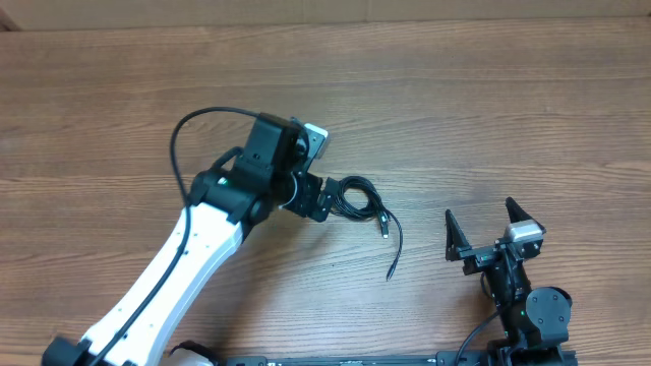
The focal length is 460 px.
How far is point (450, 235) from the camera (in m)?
0.741
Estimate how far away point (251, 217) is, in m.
0.521
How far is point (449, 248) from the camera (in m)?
0.740
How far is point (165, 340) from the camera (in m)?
0.449
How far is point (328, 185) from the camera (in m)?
0.689
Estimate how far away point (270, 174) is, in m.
0.560
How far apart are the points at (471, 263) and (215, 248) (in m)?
0.393
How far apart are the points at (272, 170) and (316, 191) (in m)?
0.124
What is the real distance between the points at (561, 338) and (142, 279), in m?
0.495
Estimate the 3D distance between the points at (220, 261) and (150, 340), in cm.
11.4
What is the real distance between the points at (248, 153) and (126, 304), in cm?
21.9
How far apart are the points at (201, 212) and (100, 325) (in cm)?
14.2
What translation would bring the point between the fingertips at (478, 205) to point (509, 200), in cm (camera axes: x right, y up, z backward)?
4.7, 0.8, 0.5
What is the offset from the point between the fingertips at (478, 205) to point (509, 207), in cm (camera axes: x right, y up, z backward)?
5.0, -0.3, -0.1
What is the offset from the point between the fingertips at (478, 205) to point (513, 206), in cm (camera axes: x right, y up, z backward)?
5.0, -0.1, 1.4
